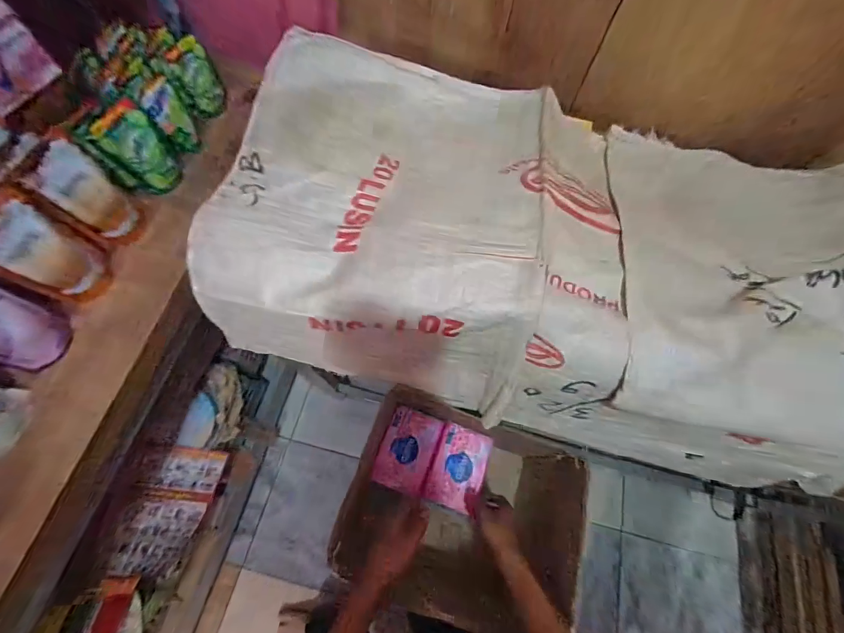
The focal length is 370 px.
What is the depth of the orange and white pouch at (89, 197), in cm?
62.8
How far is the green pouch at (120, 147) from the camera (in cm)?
68.5
